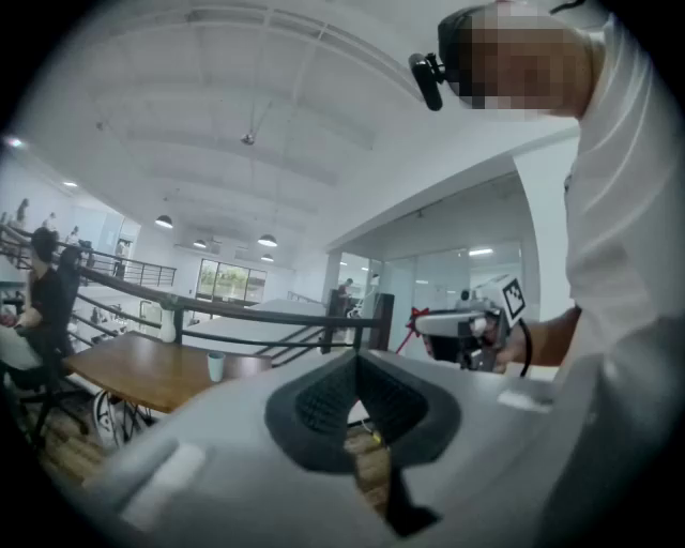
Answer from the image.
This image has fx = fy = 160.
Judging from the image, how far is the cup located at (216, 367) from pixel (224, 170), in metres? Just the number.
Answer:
5.08
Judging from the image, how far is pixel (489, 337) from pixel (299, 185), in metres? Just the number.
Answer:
4.86
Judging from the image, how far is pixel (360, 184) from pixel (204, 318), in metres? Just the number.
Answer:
8.69
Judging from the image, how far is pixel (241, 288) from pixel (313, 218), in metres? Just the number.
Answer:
4.72
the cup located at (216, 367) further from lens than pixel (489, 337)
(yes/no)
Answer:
yes
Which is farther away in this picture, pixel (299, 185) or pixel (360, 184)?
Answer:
pixel (299, 185)
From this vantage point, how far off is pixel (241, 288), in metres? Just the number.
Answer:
6.77
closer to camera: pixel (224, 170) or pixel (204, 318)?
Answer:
pixel (224, 170)
